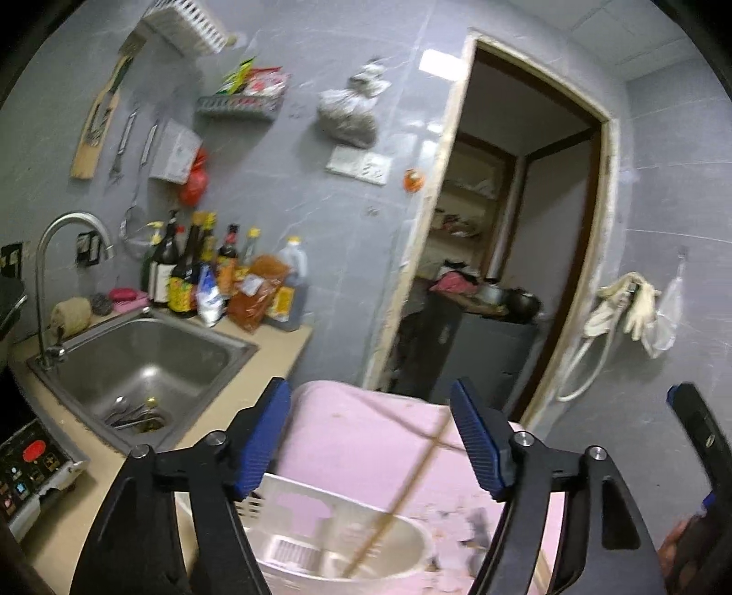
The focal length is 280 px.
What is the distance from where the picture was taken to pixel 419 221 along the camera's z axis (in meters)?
0.787

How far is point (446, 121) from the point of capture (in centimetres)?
70.1

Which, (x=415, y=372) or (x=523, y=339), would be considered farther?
(x=415, y=372)

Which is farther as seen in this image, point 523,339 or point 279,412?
point 523,339

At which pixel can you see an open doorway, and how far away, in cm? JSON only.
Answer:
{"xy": [499, 275], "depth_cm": 192.9}

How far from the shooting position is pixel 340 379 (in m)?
0.894

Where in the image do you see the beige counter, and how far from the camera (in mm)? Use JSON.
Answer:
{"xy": [220, 408], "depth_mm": 378}

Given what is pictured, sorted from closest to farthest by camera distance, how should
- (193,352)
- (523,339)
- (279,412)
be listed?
1. (279,412)
2. (193,352)
3. (523,339)

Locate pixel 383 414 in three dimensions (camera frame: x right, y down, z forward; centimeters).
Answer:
(2.8, 19.1, 48.3)

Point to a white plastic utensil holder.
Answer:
[339, 545]

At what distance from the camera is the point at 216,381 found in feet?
1.430

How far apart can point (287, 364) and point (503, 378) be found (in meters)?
1.196

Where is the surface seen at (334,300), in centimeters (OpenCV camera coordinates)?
(-9.9, -2.5, 82.8)

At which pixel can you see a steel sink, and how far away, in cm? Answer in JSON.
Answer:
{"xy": [142, 362], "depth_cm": 52.9}

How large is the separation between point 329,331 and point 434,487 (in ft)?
1.920

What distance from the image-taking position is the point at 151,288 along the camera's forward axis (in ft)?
1.919

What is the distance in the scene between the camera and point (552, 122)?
123.5 centimetres

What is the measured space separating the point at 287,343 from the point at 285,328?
74 mm

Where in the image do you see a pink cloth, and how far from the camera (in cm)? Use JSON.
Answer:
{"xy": [366, 440], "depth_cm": 41.3}

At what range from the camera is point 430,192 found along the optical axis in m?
0.765

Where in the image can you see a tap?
(40,282)

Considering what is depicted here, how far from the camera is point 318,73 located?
0.645 m

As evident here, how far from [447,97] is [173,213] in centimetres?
87.1
